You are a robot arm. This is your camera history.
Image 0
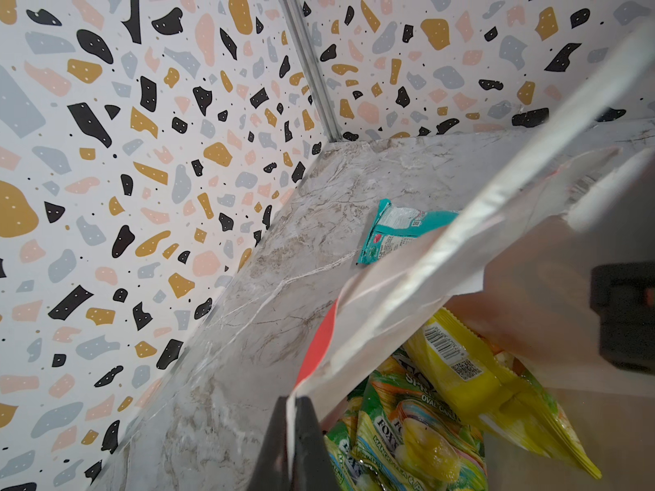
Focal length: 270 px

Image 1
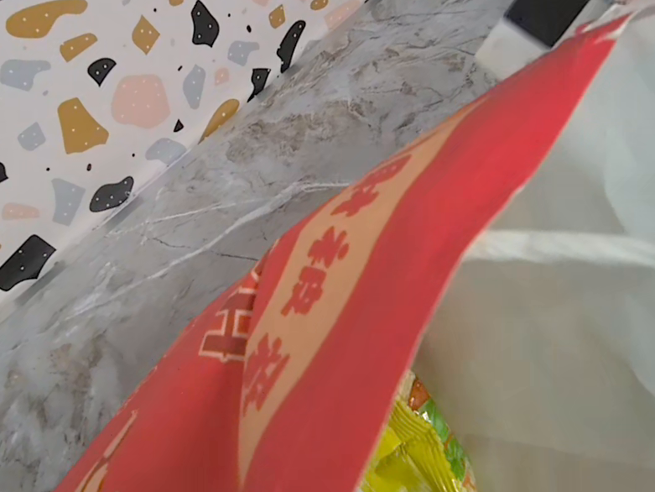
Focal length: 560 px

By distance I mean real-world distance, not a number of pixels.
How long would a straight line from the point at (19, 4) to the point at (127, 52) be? 9.8 cm
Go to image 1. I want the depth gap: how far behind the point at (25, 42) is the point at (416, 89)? 13.1 cm
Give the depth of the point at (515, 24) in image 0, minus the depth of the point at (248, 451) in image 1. 39.0 cm
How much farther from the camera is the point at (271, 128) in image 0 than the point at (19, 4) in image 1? 23.7 cm
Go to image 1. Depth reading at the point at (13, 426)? 38.2 cm
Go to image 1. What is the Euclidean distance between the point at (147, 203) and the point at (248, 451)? 43.3 cm
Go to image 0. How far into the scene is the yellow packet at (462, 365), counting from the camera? 22.0 cm
